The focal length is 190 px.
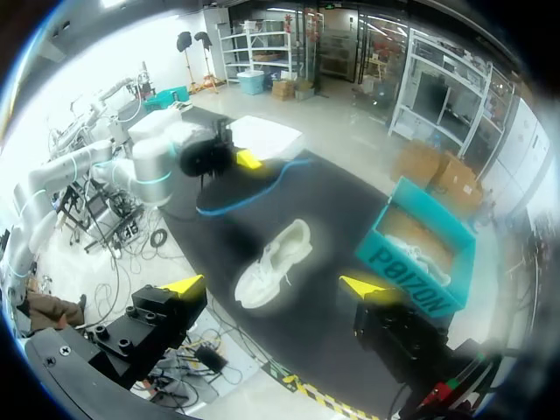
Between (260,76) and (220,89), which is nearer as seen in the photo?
(260,76)

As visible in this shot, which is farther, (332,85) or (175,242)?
(332,85)

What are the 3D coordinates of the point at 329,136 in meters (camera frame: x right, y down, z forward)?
(0.748, -1.037, 2.292)

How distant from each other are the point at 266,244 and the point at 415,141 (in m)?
1.95

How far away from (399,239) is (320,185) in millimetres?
368

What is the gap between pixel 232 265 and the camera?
1.796 ft

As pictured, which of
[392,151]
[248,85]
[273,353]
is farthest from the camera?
[248,85]

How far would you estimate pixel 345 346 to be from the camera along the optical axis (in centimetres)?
38.0

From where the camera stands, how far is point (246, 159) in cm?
28.3

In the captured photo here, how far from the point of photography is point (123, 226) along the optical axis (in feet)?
5.00

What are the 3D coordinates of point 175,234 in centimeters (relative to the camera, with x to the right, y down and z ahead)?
(-37.3, 8.2, 62.4)

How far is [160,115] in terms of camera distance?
104.0 centimetres

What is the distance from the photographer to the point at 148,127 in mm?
956

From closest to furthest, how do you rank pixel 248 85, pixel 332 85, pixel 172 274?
1. pixel 172 274
2. pixel 248 85
3. pixel 332 85

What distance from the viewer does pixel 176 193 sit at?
742 millimetres

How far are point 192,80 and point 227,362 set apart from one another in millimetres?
5314

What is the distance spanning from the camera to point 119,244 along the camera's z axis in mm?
1424

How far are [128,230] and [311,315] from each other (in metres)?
1.95

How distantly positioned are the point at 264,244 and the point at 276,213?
12.6 centimetres

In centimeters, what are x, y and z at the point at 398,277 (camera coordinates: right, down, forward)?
(35.9, 19.0, 42.2)

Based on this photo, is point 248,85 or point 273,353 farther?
point 248,85

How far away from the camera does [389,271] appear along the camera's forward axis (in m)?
0.44

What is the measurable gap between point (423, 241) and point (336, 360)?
0.52m
